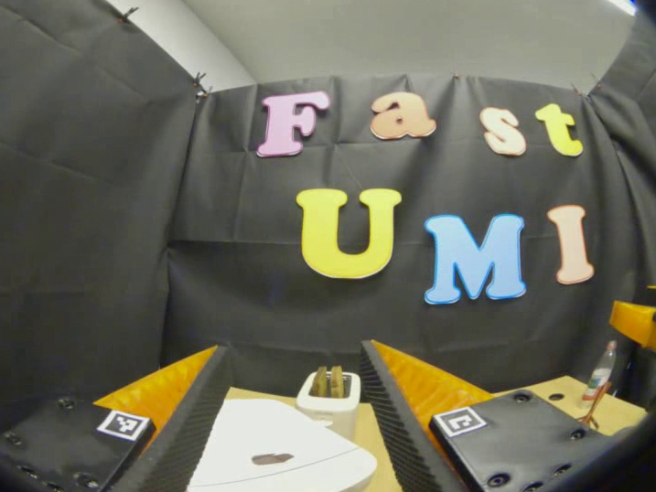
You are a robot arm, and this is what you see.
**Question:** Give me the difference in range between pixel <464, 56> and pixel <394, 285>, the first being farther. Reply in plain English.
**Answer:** Close to 44 inches.

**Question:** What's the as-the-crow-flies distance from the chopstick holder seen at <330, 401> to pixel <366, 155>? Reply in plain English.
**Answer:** Best guess: 31 inches.

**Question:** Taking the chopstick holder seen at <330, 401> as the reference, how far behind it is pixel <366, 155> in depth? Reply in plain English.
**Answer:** by 15 inches

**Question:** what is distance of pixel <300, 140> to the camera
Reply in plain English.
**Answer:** That's 36 inches.

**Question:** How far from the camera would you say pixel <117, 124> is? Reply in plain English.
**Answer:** Roughly 27 inches.

